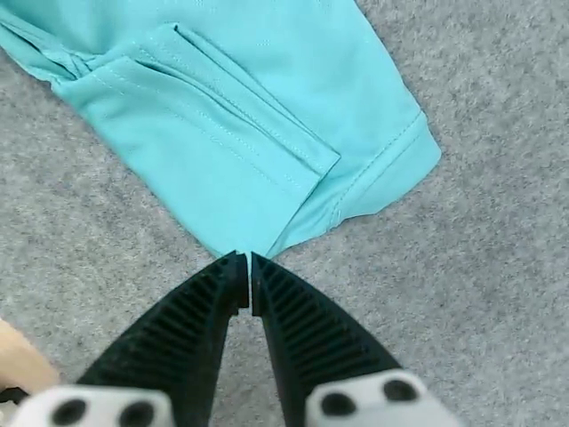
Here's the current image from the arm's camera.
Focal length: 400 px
what's the real distance the spot at (485,222) to the spot at (502,94)
Measure in mm. No need to be exact.
=> approx. 76 millimetres
quick check: the spot at (438,368) or the spot at (71,132) closer to cam?
=> the spot at (71,132)
Order the spot at (476,384) and the spot at (290,124) by distance to the camera: which is closest?
=> the spot at (290,124)
Camera-to-spot at (485,222) range in mm? No need to be exact.
=> approx. 247 millimetres
How far into the scene is the spot at (76,210), counting from the camera in mm? No need to be exact.
=> approx. 220 millimetres
